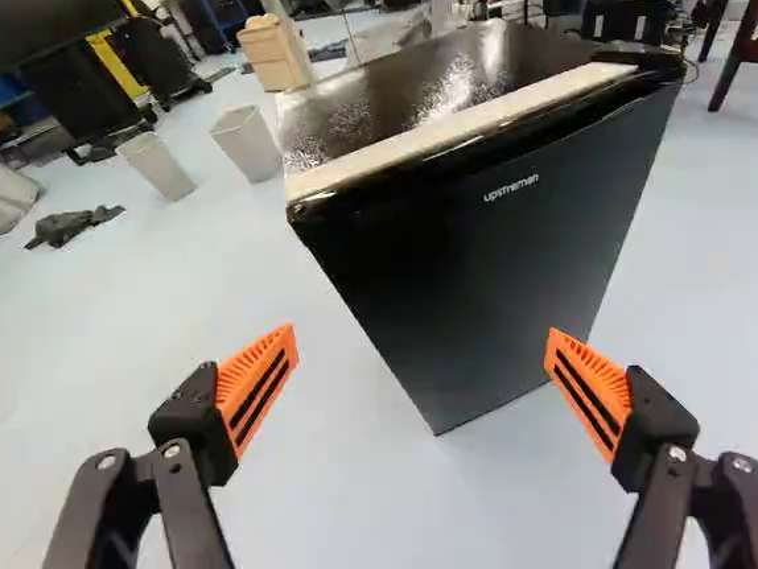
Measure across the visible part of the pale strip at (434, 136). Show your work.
Physical size: about 42.3 cm
Edges: (286, 191), (628, 64)
Apparent size = sqrt((628 - 286)^2 + (191 - 64)^2) = 365 px
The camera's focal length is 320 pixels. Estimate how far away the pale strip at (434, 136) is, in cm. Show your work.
Distance = focal length * physical size / apparent size = 320 * 42.3 / 365 = 37.1 cm
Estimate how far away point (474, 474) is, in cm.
76.1
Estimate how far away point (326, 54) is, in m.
4.315
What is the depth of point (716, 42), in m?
2.106
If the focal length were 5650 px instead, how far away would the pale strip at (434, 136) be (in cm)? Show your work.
Distance = focal length * physical size / apparent size = 5650 * 42.3 / 365 = 654.8 cm
